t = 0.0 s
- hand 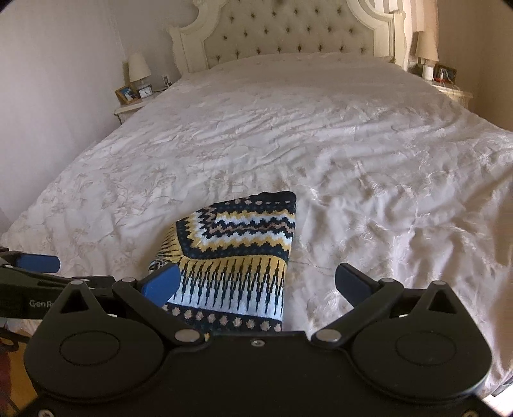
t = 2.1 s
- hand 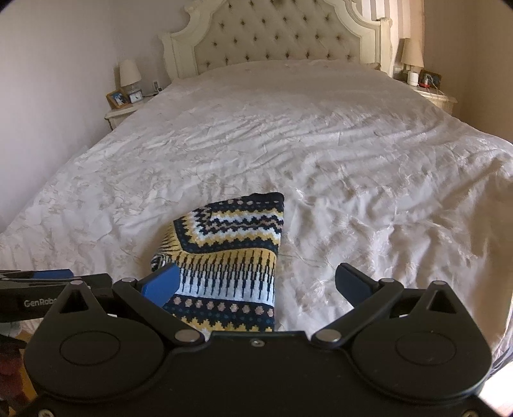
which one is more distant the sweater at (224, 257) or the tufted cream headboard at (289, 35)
tufted cream headboard

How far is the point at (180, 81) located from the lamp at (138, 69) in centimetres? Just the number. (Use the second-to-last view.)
52.4

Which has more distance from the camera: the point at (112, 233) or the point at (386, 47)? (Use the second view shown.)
point at (386, 47)

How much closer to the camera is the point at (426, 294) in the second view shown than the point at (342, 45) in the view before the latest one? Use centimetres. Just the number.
127.3

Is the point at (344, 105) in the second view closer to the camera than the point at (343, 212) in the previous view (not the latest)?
No

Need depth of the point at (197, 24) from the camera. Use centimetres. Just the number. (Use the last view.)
134.7

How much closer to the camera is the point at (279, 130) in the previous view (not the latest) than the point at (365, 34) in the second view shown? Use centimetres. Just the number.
61.2

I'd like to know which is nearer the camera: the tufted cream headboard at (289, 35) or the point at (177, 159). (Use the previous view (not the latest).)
point at (177, 159)

